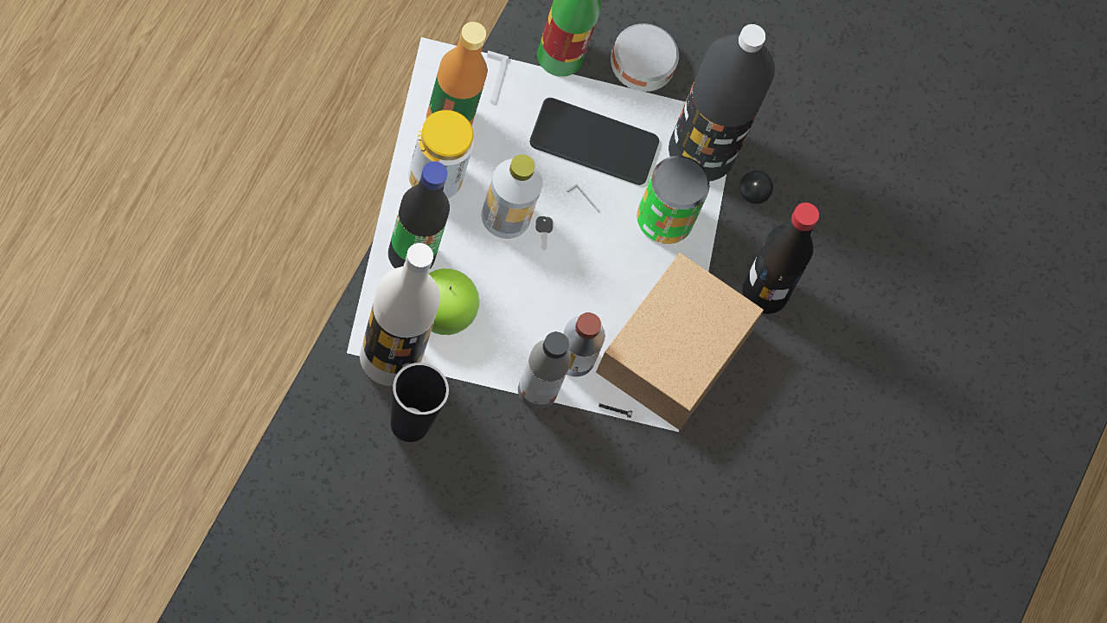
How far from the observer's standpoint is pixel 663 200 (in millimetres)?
4094

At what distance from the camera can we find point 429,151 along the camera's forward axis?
4059 mm

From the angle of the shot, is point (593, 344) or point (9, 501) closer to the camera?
point (593, 344)

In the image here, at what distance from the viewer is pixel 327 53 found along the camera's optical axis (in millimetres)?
5198

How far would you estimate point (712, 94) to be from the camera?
4.05 meters

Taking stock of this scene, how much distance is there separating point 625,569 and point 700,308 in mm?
341

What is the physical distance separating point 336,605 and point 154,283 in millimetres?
1185

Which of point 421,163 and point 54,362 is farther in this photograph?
point 54,362

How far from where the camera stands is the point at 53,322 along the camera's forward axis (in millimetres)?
4941

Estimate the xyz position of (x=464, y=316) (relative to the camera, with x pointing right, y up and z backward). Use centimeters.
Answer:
(-10.8, -0.6, -404.0)

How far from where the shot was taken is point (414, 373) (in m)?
3.96

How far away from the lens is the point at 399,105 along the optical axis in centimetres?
518.2

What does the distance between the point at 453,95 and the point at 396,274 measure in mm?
327

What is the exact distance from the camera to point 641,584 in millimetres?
4000

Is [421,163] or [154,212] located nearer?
[421,163]

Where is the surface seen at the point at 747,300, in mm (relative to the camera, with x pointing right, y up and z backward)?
(241, 13, -4103)

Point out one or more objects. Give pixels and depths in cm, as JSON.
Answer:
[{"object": "can", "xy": [644, 57], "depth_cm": 425.6}, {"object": "bottle", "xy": [545, 371], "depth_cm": 397.3}]

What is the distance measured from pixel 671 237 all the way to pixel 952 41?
51.0 cm
